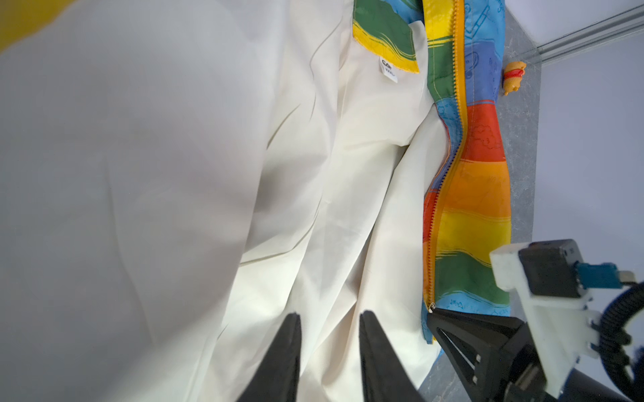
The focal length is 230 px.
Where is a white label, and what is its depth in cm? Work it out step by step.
Position in the image: (385, 66)
Endpoints: (382, 58), (391, 80)
Size in the image = √((391 - 382)² + (80 - 58)²) = 24 px
Real size ≈ 1.8 cm
Depth = focal length × real size / size in the image = 230 × 1.8 / 24 = 17.2 cm
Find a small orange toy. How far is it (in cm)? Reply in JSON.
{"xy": [515, 69], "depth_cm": 39.5}
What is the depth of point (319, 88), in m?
0.136
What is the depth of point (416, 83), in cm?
20.3
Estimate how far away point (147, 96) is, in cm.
8.3
